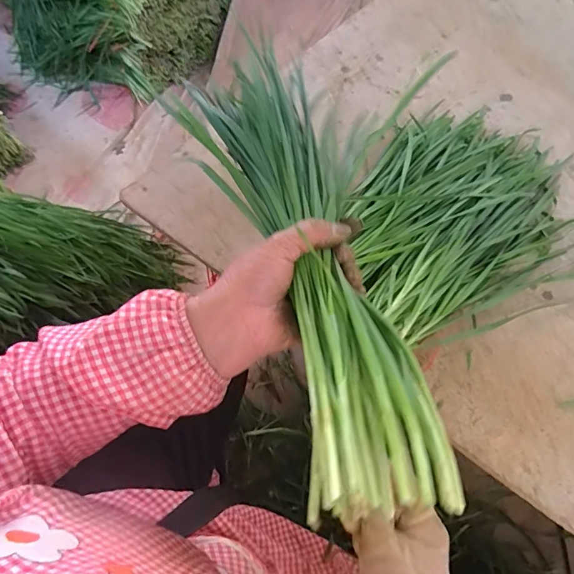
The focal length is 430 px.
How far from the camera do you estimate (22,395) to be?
0.265 m

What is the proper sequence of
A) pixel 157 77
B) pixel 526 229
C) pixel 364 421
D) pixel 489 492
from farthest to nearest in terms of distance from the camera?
pixel 157 77 → pixel 489 492 → pixel 526 229 → pixel 364 421

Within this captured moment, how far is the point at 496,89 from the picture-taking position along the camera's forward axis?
0.687 m

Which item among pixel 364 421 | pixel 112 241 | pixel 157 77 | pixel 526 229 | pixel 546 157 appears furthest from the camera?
pixel 157 77

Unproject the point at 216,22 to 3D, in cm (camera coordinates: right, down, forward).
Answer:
(-20.0, -74.4, 121.2)

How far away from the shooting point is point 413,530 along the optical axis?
277 millimetres

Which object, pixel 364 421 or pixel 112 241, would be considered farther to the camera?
pixel 112 241

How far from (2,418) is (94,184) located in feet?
3.124

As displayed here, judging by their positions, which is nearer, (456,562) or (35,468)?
(35,468)

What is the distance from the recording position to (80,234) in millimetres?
799

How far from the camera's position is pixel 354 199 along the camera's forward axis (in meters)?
0.495

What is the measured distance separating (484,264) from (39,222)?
0.700 meters

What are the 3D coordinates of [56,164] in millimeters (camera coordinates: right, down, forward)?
(-593, -314, 1107)

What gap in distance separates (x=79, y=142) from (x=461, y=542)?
1227 mm

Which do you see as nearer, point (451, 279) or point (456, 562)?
point (451, 279)

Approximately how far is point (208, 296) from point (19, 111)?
4.022ft

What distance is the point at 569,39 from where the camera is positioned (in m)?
0.749

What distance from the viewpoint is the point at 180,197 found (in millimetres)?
570

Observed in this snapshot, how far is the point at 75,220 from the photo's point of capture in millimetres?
850

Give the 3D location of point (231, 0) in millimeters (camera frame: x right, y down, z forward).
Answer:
(-153, -784, 1180)

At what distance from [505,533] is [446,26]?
2.860ft

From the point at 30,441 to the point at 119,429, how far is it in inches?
2.07

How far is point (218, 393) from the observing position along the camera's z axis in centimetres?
29.0
